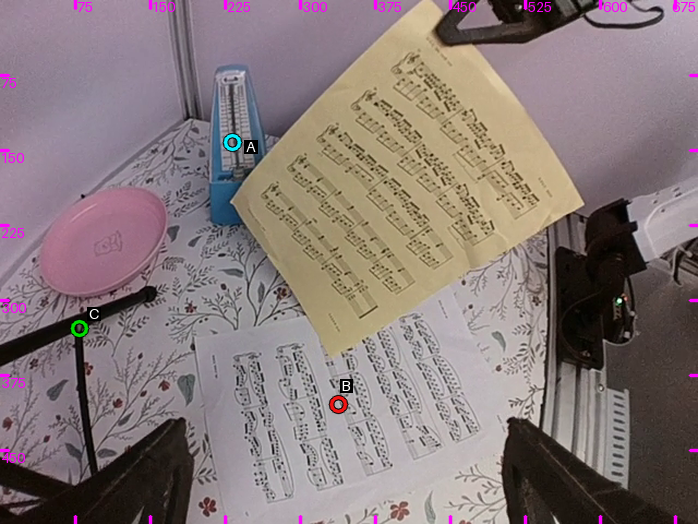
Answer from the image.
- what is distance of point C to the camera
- 0.239 m
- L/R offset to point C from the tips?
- 0.212 m to the left
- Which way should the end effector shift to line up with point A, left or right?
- left
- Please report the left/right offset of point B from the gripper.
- 0.008 m to the left
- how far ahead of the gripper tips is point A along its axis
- 0.382 m
